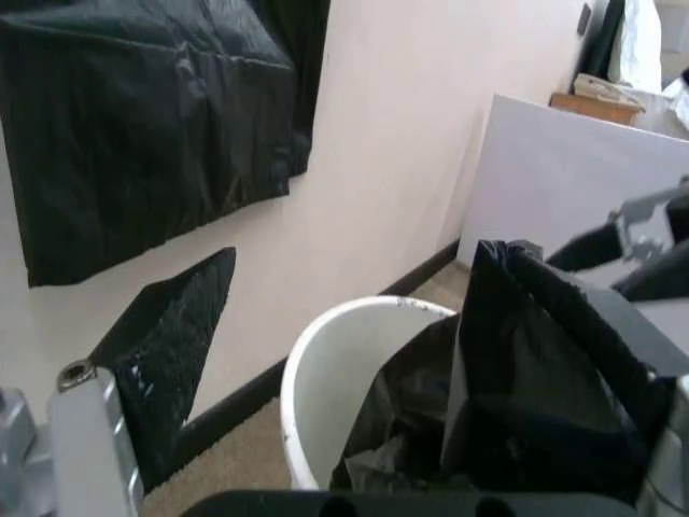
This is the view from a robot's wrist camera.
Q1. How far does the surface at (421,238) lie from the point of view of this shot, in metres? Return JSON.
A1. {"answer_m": 0.990}

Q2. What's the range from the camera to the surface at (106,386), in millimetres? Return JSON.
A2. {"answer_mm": 67}

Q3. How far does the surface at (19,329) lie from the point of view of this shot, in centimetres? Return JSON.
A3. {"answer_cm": 31.8}

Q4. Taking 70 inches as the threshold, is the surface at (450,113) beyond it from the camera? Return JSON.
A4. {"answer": false}

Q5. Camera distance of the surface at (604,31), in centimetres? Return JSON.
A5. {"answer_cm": 178.2}

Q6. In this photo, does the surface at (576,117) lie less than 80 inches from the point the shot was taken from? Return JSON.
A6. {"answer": true}

